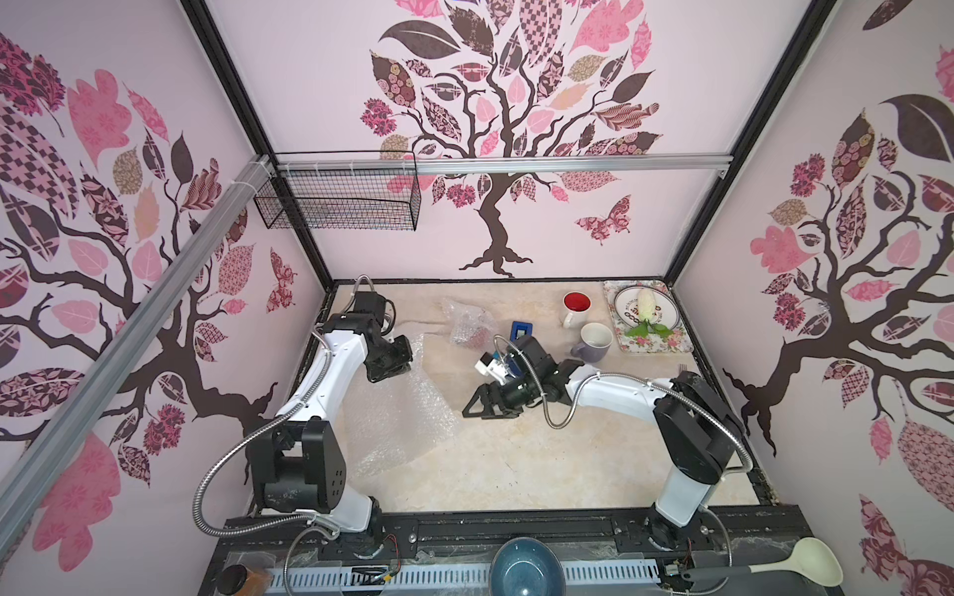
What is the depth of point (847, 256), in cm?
66.9
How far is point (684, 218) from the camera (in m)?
1.13
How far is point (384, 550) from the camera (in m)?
0.73
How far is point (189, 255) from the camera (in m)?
0.66
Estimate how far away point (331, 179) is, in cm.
93.3
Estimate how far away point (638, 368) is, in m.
1.00
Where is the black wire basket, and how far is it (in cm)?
(381, 191), 96.6 cm
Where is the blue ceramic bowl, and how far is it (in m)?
(525, 565), 0.713 m
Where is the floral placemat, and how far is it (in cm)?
(679, 340), 107.1 cm
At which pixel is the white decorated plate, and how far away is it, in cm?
(667, 312), 112.9 cm
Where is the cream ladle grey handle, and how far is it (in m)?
(813, 560), 0.710 m
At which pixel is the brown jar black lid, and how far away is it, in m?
(241, 581), 0.627 m
